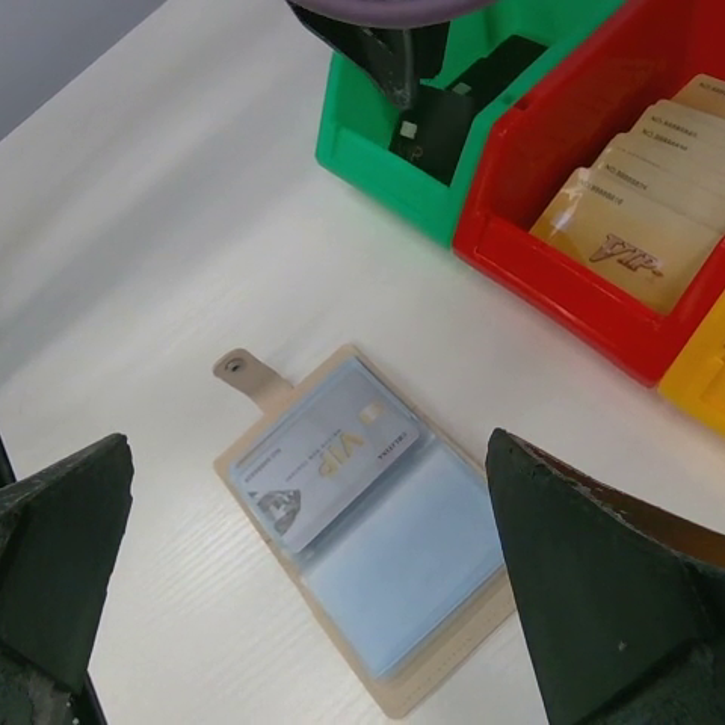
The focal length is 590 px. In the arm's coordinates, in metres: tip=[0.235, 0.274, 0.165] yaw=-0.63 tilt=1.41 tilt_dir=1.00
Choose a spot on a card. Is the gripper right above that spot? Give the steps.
Card: at (337, 441)
Spot straight below the gripper: (423, 565)
Offset right in the image ≈ -0.039 m
Offset up in the image ≈ 0.063 m
Image right, in the arm's axes = (cos(yaw), sin(yaw)) = (cos(-0.63), sin(-0.63)) = (0.808, -0.589)
Image up, in the arm's axes = (-sin(yaw), cos(yaw)) = (0.589, 0.808)
Move = offset right × image right + offset up × image up = -0.039 × (0.808, -0.589) + 0.063 × (0.589, 0.808) = (0.006, 0.074) m
Target = tip + move = (0.235, 0.274) + (0.006, 0.074) = (0.241, 0.348) m
Length of the move = √(0.006² + 0.074²) = 0.074 m
Lined up (within 0.02 m)? 0.074 ≥ 0.02, so no
